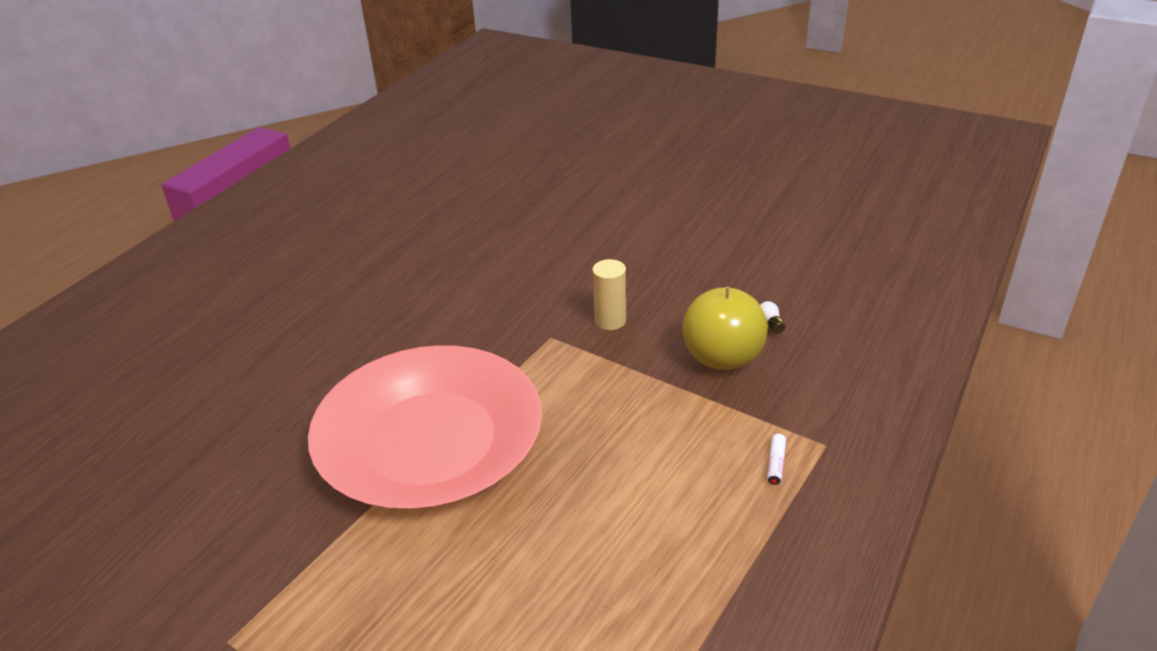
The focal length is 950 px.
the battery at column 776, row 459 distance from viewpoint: 28 inches.
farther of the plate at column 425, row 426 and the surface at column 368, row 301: The surface at column 368, row 301.
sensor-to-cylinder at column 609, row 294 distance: 33 inches.
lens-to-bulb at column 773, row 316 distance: 33 inches.
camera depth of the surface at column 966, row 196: 40 inches.
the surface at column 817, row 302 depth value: 34 inches.
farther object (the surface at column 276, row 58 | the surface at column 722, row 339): The surface at column 276, row 58.
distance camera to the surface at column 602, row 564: 26 inches.
